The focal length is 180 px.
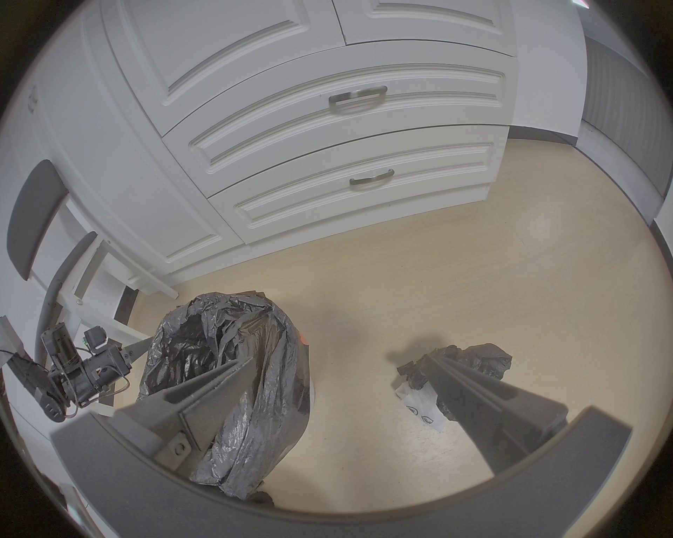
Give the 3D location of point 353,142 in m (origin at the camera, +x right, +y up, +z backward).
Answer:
(0.034, 0.262, -0.328)

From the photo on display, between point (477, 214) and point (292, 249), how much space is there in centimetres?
60.1

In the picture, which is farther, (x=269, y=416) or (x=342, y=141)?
(x=342, y=141)

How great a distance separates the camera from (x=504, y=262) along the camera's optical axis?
0.365 metres

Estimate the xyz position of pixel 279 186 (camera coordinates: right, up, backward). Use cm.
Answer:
(-13.3, 19.4, -39.0)

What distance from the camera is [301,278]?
0.502 m

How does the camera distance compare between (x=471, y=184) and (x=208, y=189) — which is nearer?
(x=208, y=189)

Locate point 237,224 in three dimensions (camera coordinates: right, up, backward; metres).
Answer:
(-0.275, 0.125, -0.458)

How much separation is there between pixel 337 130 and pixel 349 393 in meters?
0.521

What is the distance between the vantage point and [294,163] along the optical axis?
352mm

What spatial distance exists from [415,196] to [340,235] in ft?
0.814

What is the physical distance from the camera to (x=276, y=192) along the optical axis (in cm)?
40.4

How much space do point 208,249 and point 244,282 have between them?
163 millimetres

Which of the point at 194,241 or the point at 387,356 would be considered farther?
the point at 194,241

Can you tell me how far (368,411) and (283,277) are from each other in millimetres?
403

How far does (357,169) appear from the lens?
381 millimetres

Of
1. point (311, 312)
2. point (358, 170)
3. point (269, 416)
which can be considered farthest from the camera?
point (311, 312)

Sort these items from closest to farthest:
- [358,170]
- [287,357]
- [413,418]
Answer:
[287,357]
[413,418]
[358,170]

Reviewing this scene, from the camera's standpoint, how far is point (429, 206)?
0.496 meters

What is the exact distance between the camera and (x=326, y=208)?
1.509ft

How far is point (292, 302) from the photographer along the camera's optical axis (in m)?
0.469

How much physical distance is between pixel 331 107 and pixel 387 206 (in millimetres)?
292

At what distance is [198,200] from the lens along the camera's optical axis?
14.71 inches
